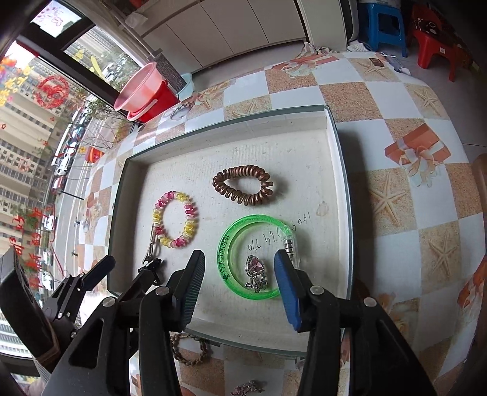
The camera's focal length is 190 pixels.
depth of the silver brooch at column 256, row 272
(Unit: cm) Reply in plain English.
The silver brooch at column 256, row 272 is at a depth of 15.2 cm.
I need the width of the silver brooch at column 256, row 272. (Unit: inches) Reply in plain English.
A grasp on the silver brooch at column 256, row 272 requires a jaw opening of about 0.7 in.
